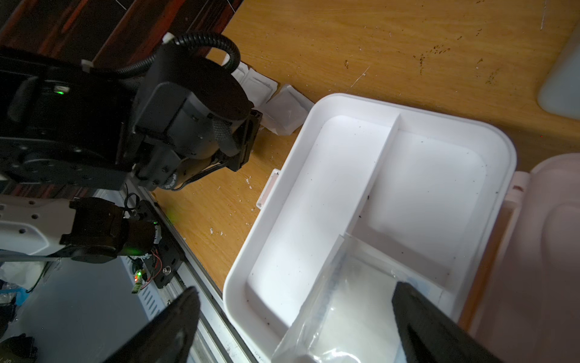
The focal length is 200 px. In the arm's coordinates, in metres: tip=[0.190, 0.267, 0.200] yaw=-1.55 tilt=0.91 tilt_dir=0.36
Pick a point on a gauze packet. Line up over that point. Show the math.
Gauze packet: at (345, 299)
Going straight down, the gripper lands at: (332, 283)
Gap right in the picture ≈ 0.009 m
Gap up in the picture ≈ -0.010 m
Picture right, in the arm's axes = (cos(yaw), sin(yaw)) = (cos(-1.55), sin(-1.55)) = (0.021, -1.000)
Picture up, in the arm's axes = (-sin(yaw), cos(yaw)) = (1.000, 0.021)
Move = gap right × picture right + gap up × picture up = 0.009 × (0.021, -1.000) + (-0.010) × (1.000, 0.021) = (-0.010, -0.009) m
Goal = tip + move = (0.190, 0.267) + (-0.010, -0.009) = (0.180, 0.258) m
Distance to move = √((-0.010)² + (-0.009)²) = 0.013 m
Lined up before moving (within 0.02 m)? 0.013 < 0.02, so yes
